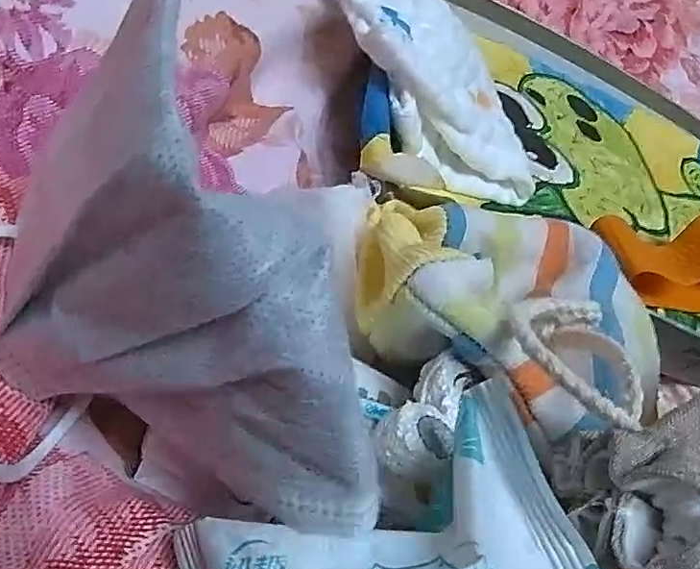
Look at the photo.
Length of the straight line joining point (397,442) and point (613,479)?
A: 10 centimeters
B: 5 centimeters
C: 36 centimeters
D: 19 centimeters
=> B: 5 centimeters
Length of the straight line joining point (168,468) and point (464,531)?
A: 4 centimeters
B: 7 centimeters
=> B: 7 centimeters
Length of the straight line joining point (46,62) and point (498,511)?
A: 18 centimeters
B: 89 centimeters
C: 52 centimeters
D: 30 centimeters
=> A: 18 centimeters
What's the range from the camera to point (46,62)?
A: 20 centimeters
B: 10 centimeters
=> A: 20 centimeters
